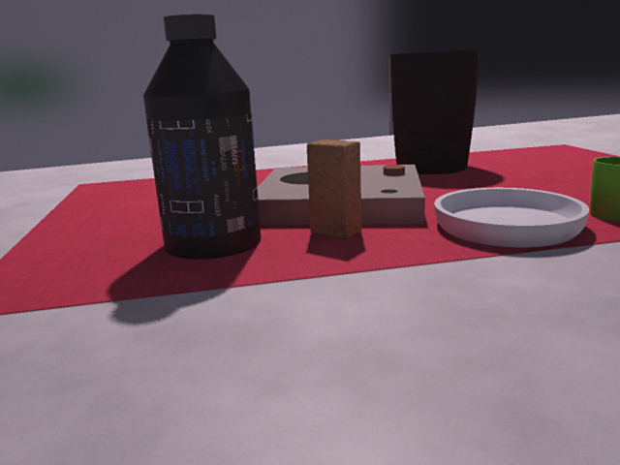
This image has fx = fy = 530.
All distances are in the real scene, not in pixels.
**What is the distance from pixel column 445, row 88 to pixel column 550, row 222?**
22.5 centimetres

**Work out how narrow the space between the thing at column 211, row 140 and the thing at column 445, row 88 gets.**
21.8 centimetres

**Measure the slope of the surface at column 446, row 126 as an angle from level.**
86 deg

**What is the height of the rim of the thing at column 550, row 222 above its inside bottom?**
1.2 centimetres

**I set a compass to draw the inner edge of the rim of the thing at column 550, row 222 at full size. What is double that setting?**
8.9 centimetres

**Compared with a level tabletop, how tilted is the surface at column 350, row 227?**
90 deg

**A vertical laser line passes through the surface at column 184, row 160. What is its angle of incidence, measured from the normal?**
90 deg

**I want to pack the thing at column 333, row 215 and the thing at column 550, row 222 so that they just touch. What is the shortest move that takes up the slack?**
5.1 centimetres

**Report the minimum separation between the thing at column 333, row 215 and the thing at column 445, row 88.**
18.5 centimetres

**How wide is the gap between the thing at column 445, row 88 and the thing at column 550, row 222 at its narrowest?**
12.6 centimetres

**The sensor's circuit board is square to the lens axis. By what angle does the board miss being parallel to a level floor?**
72 deg

